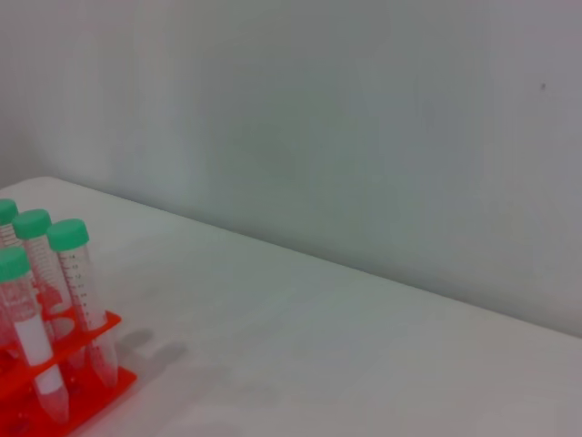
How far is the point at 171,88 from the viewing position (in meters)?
0.55

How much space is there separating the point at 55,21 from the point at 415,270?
18.54 inches

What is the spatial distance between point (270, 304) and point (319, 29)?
222 millimetres

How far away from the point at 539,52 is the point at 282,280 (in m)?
0.27

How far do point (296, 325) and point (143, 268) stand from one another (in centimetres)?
17.7

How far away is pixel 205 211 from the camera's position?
0.60 m

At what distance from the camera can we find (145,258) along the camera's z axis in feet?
1.76

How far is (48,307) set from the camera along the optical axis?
1.152 ft

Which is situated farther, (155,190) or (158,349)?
(155,190)

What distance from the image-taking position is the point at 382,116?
0.43 metres

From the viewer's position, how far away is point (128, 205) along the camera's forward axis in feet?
2.15

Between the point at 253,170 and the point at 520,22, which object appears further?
the point at 253,170

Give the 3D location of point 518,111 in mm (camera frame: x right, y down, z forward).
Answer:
(149, -73, 375)

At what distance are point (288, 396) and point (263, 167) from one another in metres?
0.24

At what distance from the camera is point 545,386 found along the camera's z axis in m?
0.35

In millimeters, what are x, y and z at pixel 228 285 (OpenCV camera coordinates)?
(-60, 57, 481)

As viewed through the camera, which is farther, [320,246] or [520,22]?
[320,246]

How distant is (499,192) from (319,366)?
0.594ft

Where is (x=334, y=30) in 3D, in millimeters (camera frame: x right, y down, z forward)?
(28, -145, 424)

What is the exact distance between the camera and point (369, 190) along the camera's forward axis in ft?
1.53

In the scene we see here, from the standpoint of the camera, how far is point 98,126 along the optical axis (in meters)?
0.65
